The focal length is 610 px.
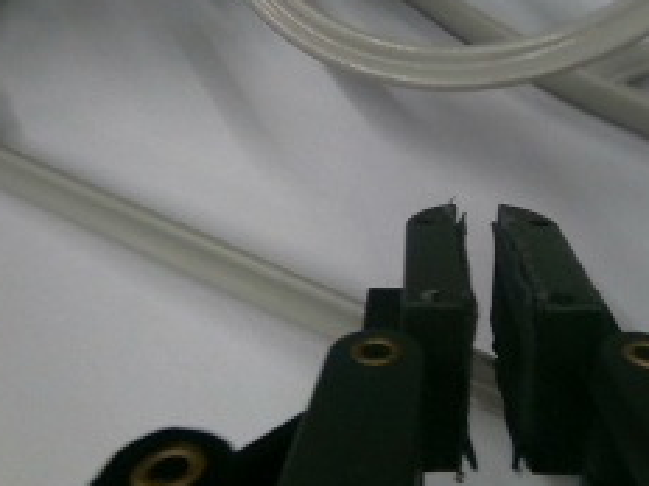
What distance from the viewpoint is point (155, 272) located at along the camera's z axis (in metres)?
0.16

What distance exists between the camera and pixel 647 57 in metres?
0.15

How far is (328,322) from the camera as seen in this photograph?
142mm

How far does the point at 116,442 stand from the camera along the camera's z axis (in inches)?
5.52

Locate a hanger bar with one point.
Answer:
[102,216]

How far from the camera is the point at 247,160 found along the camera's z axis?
16.7cm

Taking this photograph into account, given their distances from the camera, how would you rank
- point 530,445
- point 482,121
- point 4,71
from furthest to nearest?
point 4,71, point 482,121, point 530,445

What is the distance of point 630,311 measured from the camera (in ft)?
0.42

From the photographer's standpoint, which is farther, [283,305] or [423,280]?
[283,305]

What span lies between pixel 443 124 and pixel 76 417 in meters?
0.11

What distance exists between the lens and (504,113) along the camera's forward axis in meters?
0.16

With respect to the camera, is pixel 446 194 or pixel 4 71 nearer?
pixel 446 194

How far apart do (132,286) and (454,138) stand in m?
0.09

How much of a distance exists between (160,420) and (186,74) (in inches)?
3.91

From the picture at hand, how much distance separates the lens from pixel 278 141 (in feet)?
0.55

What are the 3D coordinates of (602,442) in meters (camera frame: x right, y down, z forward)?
(0.030, 0.022, 0.064)

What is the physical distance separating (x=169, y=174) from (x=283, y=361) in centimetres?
6.3

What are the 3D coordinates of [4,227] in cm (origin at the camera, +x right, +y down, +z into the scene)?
(-8.2, -0.4, 17.2)
